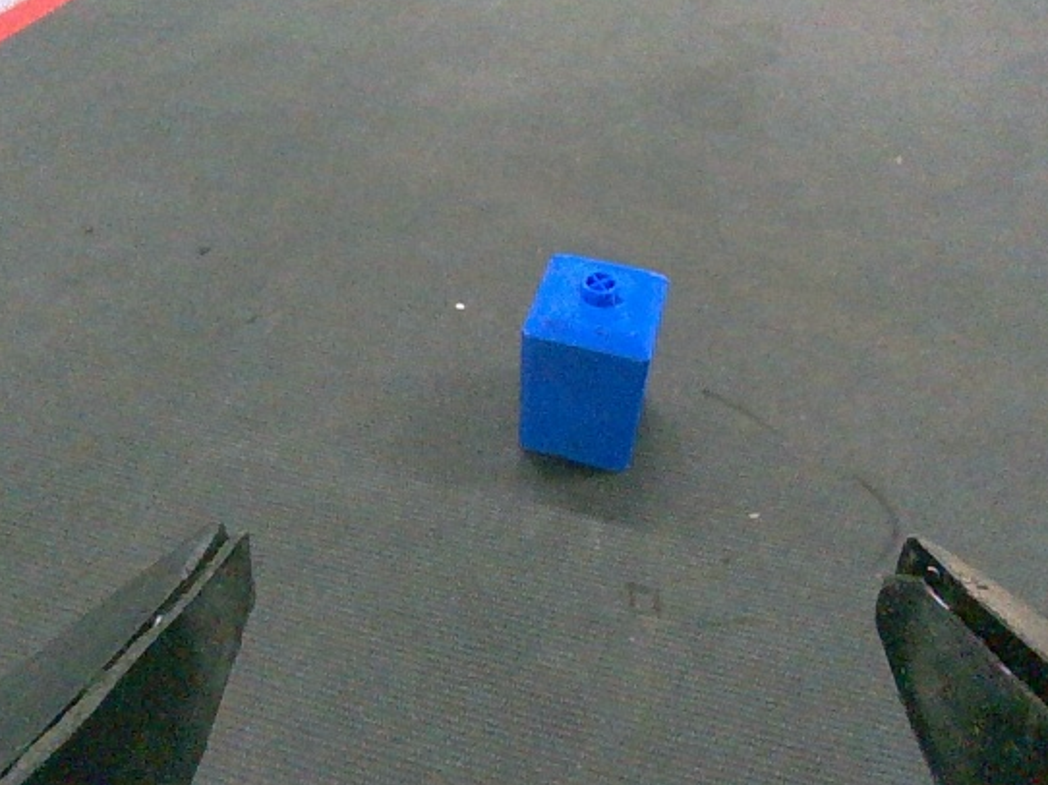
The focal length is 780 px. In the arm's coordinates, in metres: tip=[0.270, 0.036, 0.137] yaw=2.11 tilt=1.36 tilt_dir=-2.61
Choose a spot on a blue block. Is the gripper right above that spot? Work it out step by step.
Blue block: pixel (594, 319)
Where the gripper would land: below the image
Error right in the image ≈ 0.024 m
Error up in the image ≈ 0.152 m
Image right, in the arm's axes = (cos(yaw), sin(yaw)) = (cos(2.11), sin(2.11)) = (-0.513, 0.858)
Image up, in the arm's axes = (-sin(yaw), cos(yaw)) = (-0.858, -0.513)
Move = error right · image right + error up · image up = 0.024 · (-0.513, 0.858) + 0.152 · (-0.858, -0.513) = (-0.143, -0.057) m
Target = tip + move = (0.270, 0.036) + (-0.143, -0.057) = (0.127, -0.021) m
Distance to move = √((-0.143)² + (-0.057)²) = 0.154 m
Lined up (within 0.02 m)? 0.154 ≥ 0.02, so no
